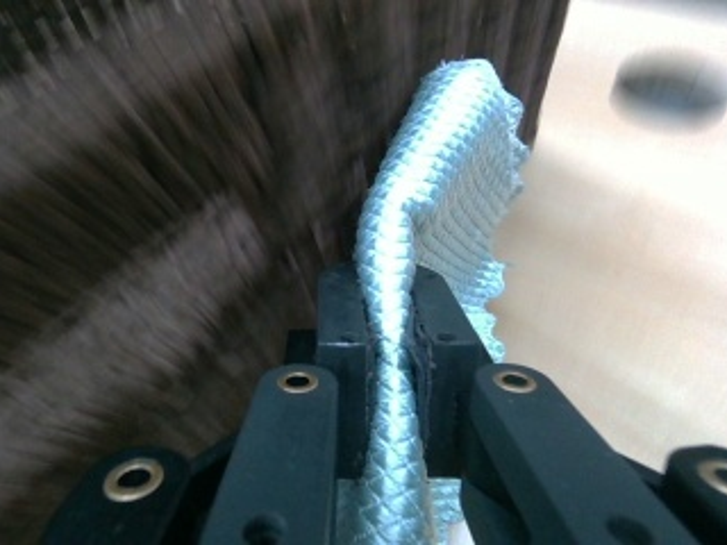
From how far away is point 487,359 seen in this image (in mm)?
79

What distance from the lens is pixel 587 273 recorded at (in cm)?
18.7

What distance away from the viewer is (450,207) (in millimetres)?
122

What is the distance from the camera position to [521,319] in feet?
0.580

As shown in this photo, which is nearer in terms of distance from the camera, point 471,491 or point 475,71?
point 471,491

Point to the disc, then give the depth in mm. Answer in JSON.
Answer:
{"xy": [673, 85], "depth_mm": 254}

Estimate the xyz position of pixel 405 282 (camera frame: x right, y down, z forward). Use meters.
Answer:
(0.008, 0.002, 0.095)

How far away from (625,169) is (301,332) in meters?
0.186

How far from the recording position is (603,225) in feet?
0.658

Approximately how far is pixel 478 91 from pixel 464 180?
21 millimetres

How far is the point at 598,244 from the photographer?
0.641 feet

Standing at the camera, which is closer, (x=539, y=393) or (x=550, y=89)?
(x=539, y=393)

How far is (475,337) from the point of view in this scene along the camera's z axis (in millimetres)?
79

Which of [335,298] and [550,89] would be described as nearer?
[335,298]

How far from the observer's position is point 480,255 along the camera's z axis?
6.46 inches

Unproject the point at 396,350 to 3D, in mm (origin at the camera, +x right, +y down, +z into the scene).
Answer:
(6, 14, 89)

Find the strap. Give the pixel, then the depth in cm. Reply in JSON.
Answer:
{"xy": [444, 171], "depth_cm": 10.8}

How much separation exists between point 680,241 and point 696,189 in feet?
0.105
